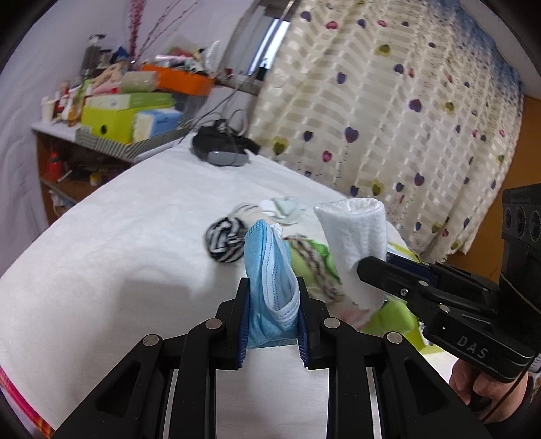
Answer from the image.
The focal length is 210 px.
**Note to self: check how much farther the spot at pixel (433, 258) is from the camera than the spot at pixel (148, 312).
[A] 12.2 in
[B] 19.0 in
[C] 45.5 in
[D] 29.4 in**
D

**How far does the spot at pixel (268, 287) lie from the point of view of this shot?
[A] 3.9 in
[B] 1.8 in
[C] 0.9 in**
A

**Checking: how far is the spot at pixel (332, 252) from my camera right now?
[A] 21.6 in
[B] 10.9 in
[C] 2.8 in
[D] 5.5 in**
D

**Tell me the distance from the camera to the spot at pixel (181, 263).
[A] 8.6 in
[B] 4.1 in**
A

**How far away from the viewer does the spot at pixel (307, 395) sit?
[A] 5.8 in
[B] 11.6 in**
A

**Distance of the spot at pixel (144, 317) from the lens?
[A] 6.0 in
[B] 3.1 in
[C] 11.7 in**
A

**Calculate the distance from the spot at pixel (433, 258) to the spot at pixel (332, 252).
[A] 46.3 in
[B] 26.8 in
[C] 15.6 in**
A

